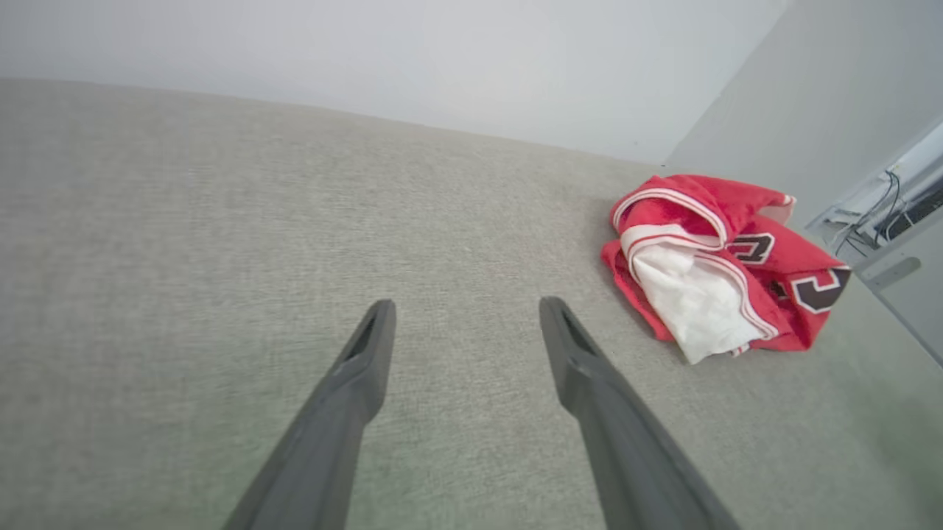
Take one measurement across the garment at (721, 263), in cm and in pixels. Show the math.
Physical span ≈ 16.6 cm
Opposite edges: (654, 177), (789, 350)
Apparent span = √((789 − 654)² + (350 − 177)²) = 219 px
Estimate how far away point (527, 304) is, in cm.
22.1
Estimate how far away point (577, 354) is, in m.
0.08
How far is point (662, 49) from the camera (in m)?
0.54
